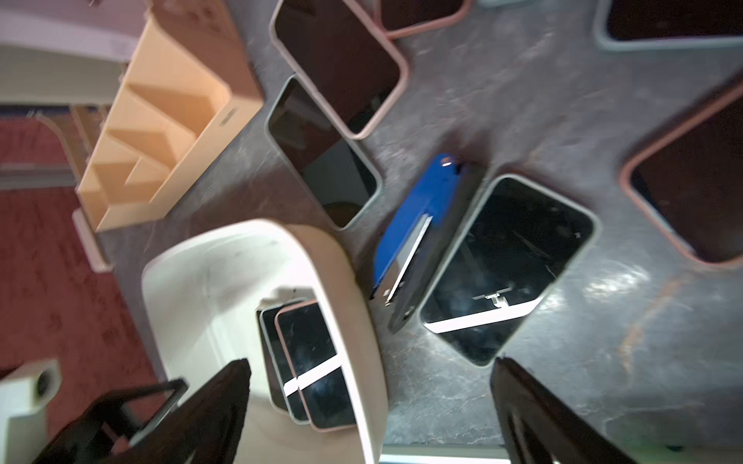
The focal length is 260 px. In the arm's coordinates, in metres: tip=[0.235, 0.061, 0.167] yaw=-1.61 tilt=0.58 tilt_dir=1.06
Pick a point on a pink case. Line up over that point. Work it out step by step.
Pink case: pixel (375, 31)
Spot straight below the gripper: (458, 255)
Gap right in the picture ≈ -0.078 m
Gap up in the picture ≈ 0.173 m
Picture right, in the arm's axes = (cos(yaw), sin(yaw)) = (cos(-1.61), sin(-1.61)) = (-0.039, -0.999)
Picture up, in the arm's axes = (-sin(yaw), cos(yaw)) = (0.999, -0.039)
Move = gap right × picture right + gap up × picture up = -0.078 × (-0.039, -0.999) + 0.173 × (0.999, -0.039) = (0.176, 0.071) m
Goal = tip + move = (0.235, 0.061) + (0.176, 0.071) = (0.411, 0.132) m
Distance to move = √(0.176² + 0.071²) = 0.190 m
Lined up before the move (within 0.02 m)? 0.190 ≥ 0.02, so no
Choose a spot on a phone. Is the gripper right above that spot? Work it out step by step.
Phone: pixel (300, 323)
Spot straight below the gripper: (458, 255)
Gap right in the picture ≈ -0.167 m
Gap up in the picture ≈ -0.100 m
Picture right, in the arm's axes = (cos(yaw), sin(yaw)) = (cos(-1.61), sin(-1.61)) = (-0.039, -0.999)
Picture up, in the arm's axes = (-sin(yaw), cos(yaw)) = (0.999, -0.039)
Move = gap right × picture right + gap up × picture up = -0.167 × (-0.039, -0.999) + (-0.100) × (0.999, -0.039) = (-0.093, 0.171) m
Goal = tip + move = (0.235, 0.061) + (-0.093, 0.171) = (0.142, 0.232) m
Distance to move = √((-0.093)² + 0.171²) = 0.195 m
Lined up (within 0.02 m)? 0.195 ≥ 0.02, so no
